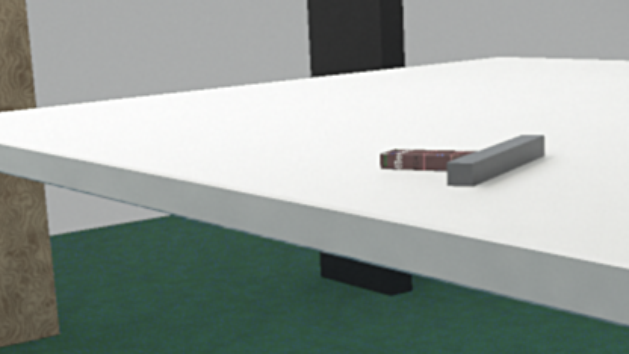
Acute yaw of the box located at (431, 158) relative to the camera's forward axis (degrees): 59
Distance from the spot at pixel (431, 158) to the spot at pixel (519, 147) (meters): 0.059
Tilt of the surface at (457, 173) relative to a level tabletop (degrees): 90
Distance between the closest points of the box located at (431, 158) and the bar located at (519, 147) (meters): 0.007
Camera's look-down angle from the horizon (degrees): 9
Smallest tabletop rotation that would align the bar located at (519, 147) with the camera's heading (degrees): 30
